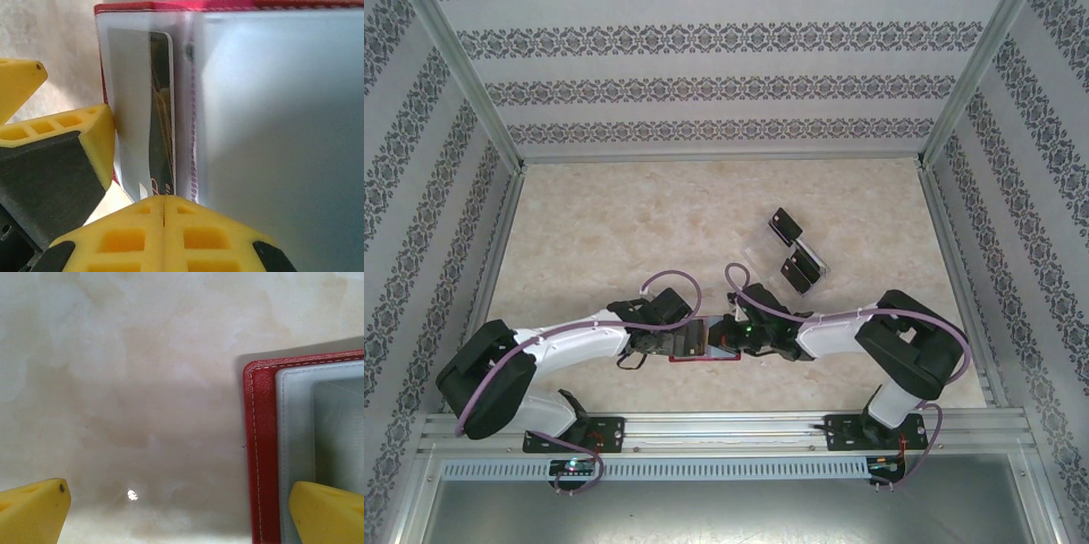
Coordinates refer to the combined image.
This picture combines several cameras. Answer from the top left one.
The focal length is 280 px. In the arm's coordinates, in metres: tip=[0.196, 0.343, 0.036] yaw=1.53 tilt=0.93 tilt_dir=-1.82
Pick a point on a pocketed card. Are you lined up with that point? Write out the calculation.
Pocketed card: at (163, 117)
Where the gripper would land if lowered straight down: (209, 187)
Error right in the picture ≈ -0.023 m
Error up in the picture ≈ 0.023 m
Picture right, in the arm's axes = (cos(yaw), sin(yaw)) = (cos(1.53), sin(1.53)) = (0.041, 0.999)
Picture up, in the arm's axes = (-sin(yaw), cos(yaw)) = (-0.999, 0.041)
Move = error right × picture right + error up × picture up = -0.023 × (0.041, 0.999) + 0.023 × (-0.999, 0.041) = (-0.024, -0.022) m
New position = tip + move = (0.196, 0.343) + (-0.024, -0.022) = (0.172, 0.321) m
Distance to move = √((-0.024)² + (-0.022)²) = 0.033 m
Lined up (within 0.02 m)? 0.033 ≥ 0.02, so no
